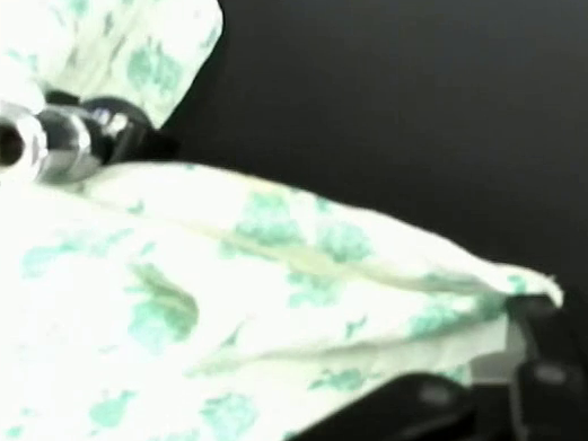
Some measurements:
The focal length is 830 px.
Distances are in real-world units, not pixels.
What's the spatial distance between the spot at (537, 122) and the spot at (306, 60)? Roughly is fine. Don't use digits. four inches
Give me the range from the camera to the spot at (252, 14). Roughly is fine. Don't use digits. thirteen inches
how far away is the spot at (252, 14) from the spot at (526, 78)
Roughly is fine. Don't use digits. four inches
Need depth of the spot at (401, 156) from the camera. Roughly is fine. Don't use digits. thirteen inches
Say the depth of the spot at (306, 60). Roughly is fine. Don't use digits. thirteen inches
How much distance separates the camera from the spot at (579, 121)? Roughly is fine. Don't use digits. thirteen inches
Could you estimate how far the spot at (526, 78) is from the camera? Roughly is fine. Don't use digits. thirteen inches
